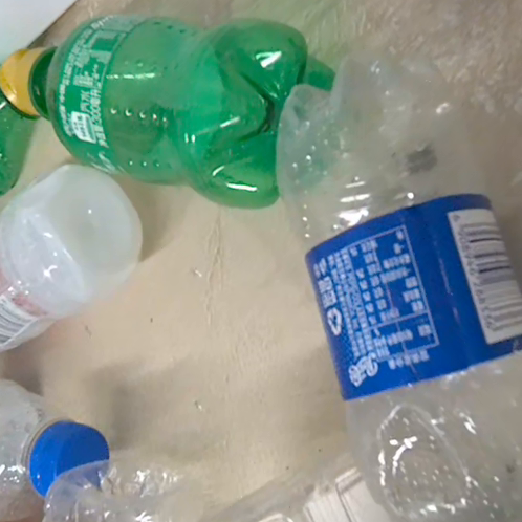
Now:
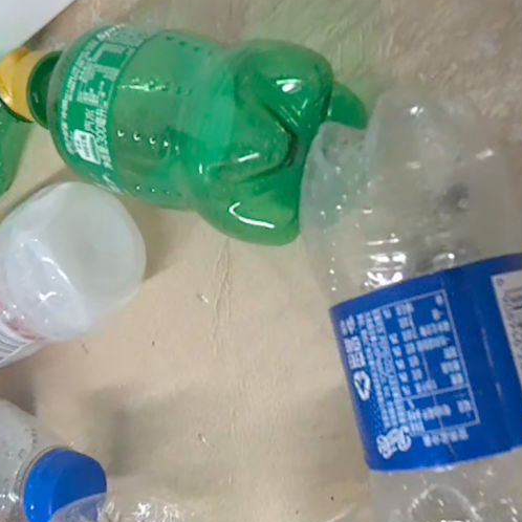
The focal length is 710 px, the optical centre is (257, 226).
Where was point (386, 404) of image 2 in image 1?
[355, 335]
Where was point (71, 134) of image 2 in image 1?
[69, 117]
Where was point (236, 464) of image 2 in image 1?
[230, 428]
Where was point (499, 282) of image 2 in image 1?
[455, 218]
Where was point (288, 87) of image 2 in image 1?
[268, 62]
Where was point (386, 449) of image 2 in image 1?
[356, 377]
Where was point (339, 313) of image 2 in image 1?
[313, 259]
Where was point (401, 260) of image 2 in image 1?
[365, 199]
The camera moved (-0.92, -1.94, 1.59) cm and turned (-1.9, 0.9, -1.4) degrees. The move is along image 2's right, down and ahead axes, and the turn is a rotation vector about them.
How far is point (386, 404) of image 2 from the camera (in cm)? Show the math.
In image 1: (355, 335)
Lens distortion: small, but non-square pixels can throw off triangulation
Depth by eye: about 17.6 cm
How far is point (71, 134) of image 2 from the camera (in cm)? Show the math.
In image 1: (69, 117)
Lens distortion: small, but non-square pixels can throw off triangulation
Depth by eye: about 25.5 cm
